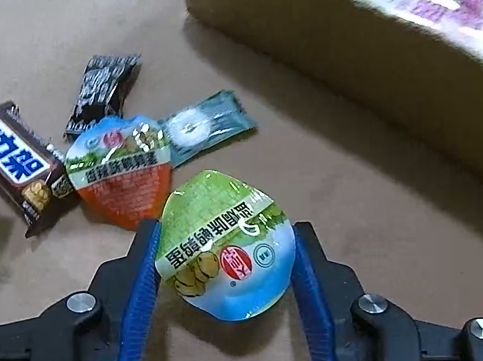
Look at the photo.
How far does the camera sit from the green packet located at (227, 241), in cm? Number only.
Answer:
11
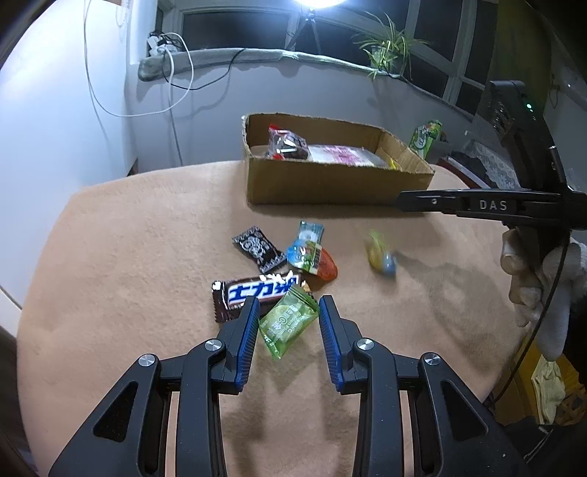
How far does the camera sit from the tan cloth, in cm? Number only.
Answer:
18
